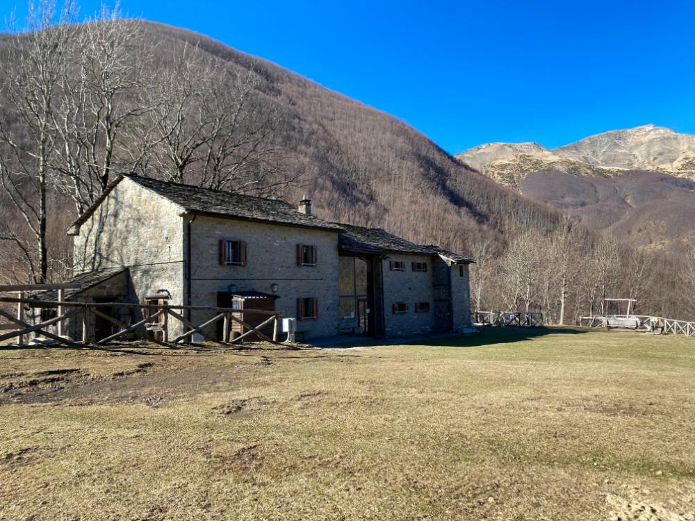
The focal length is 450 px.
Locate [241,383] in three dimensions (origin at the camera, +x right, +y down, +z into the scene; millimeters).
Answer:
(-2296, 2673, 9836)

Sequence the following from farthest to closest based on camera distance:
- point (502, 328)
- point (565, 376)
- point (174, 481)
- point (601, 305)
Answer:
point (601, 305)
point (502, 328)
point (565, 376)
point (174, 481)

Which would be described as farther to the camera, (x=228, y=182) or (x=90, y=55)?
(x=228, y=182)

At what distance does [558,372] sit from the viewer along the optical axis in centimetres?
1216

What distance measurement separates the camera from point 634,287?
56.2 metres

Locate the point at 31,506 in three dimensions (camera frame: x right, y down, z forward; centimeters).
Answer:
(-288, 224, 414)

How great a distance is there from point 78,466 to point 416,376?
7.76 m

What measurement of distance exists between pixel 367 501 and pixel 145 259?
19.0m

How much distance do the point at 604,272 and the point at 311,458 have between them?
54956 millimetres

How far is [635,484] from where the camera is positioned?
4746 millimetres

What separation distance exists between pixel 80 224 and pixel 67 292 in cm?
638

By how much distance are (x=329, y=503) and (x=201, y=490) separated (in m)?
1.30

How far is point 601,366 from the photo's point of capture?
13859 mm

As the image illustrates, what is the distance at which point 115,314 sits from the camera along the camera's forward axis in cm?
2109

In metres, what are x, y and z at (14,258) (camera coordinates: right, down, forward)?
(-26.37, -0.14, 36.00)

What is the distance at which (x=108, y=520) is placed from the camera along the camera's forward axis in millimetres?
3914

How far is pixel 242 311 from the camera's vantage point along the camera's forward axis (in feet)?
52.4

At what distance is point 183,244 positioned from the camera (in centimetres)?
1888

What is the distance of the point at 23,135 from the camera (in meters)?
53.0

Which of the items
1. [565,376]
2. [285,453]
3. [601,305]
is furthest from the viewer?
[601,305]

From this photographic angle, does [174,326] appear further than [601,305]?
No

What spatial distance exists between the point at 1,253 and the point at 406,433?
43.2 meters

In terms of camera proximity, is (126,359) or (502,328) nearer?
(126,359)
